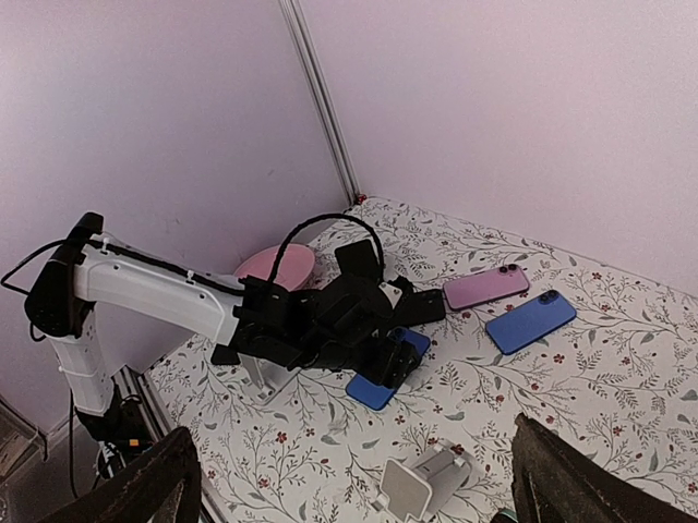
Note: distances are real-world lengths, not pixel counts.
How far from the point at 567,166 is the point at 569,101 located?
0.367 feet

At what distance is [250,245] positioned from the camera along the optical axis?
870mm

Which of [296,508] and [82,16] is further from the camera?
[82,16]

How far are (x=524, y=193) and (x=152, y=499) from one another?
69.9 centimetres

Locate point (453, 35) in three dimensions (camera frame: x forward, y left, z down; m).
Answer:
(0.533, -0.173, -0.378)

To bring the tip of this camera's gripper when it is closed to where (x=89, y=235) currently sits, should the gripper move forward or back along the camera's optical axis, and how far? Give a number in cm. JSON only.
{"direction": "forward", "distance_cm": 23.8}

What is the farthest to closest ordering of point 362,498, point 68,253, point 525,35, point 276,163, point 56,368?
point 276,163, point 56,368, point 525,35, point 362,498, point 68,253

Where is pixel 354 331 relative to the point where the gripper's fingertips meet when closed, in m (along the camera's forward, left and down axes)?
(0.301, -0.004, 0.025)

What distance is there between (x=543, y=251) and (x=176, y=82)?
2.594 feet

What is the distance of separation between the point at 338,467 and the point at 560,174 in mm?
573

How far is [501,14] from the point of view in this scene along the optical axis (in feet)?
1.481

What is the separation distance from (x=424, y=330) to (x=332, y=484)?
0.283m

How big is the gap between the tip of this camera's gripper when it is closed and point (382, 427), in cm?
42.9

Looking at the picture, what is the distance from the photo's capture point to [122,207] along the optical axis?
63.6 cm

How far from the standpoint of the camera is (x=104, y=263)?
1.046ft

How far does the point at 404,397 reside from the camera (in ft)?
1.671

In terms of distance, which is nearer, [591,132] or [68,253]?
[68,253]

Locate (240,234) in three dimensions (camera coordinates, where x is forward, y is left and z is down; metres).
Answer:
(0.842, 0.256, -0.058)

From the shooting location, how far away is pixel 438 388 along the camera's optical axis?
503 mm

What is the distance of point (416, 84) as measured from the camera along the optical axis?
65.8cm

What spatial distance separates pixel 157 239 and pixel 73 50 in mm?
423

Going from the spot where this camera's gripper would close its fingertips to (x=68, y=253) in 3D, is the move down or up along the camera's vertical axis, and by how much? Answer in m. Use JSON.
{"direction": "up", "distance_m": 0.059}

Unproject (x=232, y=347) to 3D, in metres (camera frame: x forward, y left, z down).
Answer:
(0.379, 0.126, 0.094)

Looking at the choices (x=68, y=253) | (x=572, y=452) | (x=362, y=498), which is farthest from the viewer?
(x=362, y=498)

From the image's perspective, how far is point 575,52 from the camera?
40.8cm

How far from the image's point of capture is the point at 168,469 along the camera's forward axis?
0.252 feet
